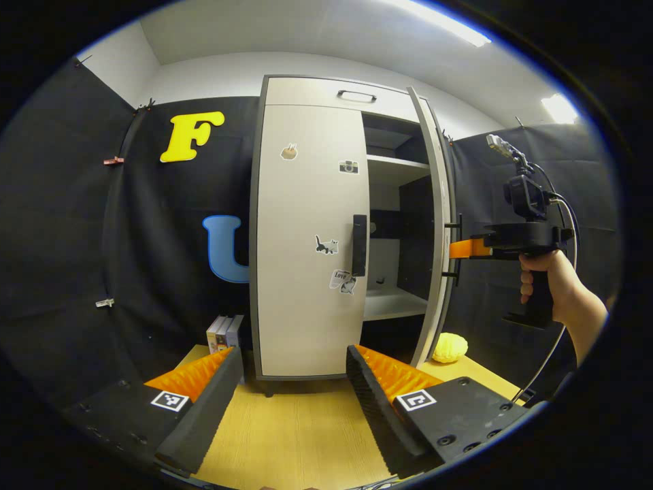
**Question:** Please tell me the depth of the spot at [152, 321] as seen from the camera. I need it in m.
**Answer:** Looks like 0.719 meters.

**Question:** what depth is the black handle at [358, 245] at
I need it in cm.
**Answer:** 46.4 centimeters from the camera.

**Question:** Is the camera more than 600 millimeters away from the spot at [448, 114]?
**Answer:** Yes

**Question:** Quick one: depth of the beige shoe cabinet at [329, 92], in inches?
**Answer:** I'd say 19.1 inches.

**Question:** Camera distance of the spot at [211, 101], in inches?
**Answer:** It's roughly 29.9 inches from the lens.

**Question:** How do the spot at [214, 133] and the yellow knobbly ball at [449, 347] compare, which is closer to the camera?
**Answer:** Closer: the yellow knobbly ball at [449, 347]

